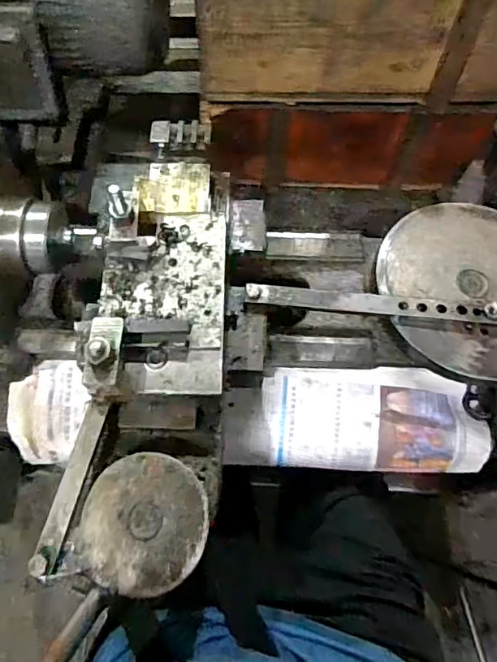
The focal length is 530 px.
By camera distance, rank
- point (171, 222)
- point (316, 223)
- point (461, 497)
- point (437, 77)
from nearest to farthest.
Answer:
point (171, 222) → point (437, 77) → point (316, 223) → point (461, 497)

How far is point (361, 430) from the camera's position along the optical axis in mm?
614

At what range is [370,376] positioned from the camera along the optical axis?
0.617 m

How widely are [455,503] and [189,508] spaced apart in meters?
0.993

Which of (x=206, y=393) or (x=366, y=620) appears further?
(x=366, y=620)

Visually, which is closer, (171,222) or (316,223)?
(171,222)

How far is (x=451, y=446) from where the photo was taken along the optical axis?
0.623m

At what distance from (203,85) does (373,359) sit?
34.9 cm

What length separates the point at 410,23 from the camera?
1.617ft

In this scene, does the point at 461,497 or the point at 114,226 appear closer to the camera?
the point at 114,226

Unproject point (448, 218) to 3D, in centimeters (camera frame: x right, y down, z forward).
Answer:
(21.1, -12.2, 56.2)

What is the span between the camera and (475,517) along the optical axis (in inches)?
50.14

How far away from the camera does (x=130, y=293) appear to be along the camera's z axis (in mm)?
472

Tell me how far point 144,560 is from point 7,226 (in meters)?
0.291

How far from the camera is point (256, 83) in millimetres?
558

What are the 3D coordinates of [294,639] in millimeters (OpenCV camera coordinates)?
(41, 288, 554)

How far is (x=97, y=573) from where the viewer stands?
426 mm

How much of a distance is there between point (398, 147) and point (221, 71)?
0.252 metres

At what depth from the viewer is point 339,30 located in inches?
19.88

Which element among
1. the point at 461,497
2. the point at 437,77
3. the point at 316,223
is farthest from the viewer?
the point at 461,497

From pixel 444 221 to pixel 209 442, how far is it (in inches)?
13.07

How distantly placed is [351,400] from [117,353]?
0.302 metres

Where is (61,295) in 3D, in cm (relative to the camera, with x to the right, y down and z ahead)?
(-24.5, -4.8, 67.2)
